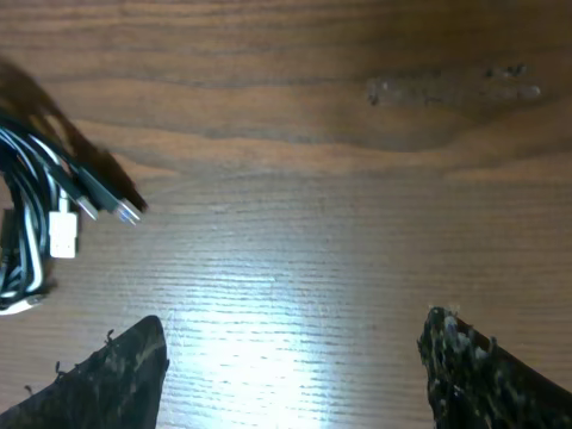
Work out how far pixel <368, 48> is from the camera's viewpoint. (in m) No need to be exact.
0.19 m

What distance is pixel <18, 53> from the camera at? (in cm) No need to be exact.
21 cm

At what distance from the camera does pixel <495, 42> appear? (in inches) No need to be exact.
7 in

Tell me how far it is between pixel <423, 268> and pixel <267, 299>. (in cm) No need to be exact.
9 cm

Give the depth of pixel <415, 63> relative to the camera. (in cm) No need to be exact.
19 cm

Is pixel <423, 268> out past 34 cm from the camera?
No

